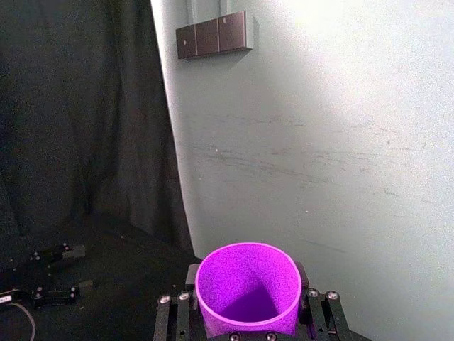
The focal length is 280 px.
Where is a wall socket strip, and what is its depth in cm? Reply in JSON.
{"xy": [216, 35], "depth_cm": 77.4}
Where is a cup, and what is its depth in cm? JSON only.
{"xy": [248, 284], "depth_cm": 15.7}
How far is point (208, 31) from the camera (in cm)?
78.7
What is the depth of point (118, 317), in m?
0.479
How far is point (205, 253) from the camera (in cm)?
109.9
